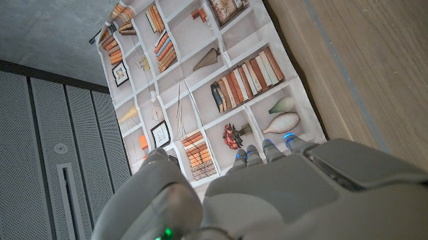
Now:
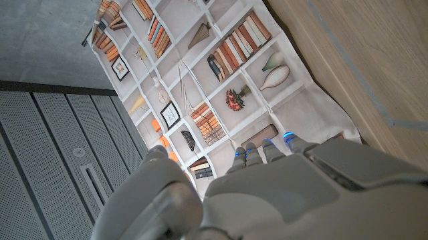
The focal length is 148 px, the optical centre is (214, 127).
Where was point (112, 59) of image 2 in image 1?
[114, 62]
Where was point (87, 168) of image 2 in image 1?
[65, 167]
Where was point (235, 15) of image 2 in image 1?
[248, 47]
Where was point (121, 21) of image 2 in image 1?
[131, 27]
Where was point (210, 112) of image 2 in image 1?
[203, 143]
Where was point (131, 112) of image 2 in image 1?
[121, 121]
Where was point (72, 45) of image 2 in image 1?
[82, 40]
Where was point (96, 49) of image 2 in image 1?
[101, 49]
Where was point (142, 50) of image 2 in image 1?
[146, 61]
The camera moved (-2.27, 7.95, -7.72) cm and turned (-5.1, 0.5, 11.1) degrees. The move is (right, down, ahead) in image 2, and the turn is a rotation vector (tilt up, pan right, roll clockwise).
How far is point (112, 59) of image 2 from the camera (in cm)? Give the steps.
In image 1: (114, 62)
Lens distortion: small, but non-square pixels can throw off triangulation
Depth ≈ 86.2 cm
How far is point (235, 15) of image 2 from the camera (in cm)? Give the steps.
In image 1: (248, 47)
Lens distortion: small, but non-square pixels can throw off triangulation
Depth ≈ 60.1 cm
